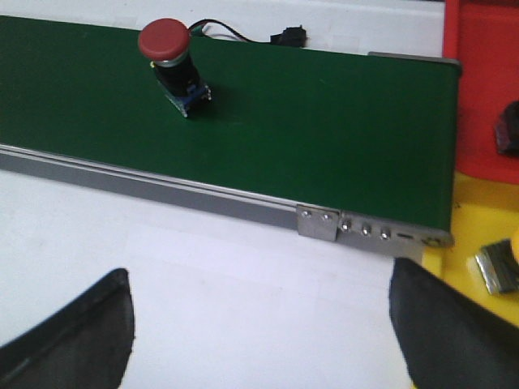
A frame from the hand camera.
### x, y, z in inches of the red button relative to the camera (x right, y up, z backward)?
[-2.5, 3.9, -10.7]

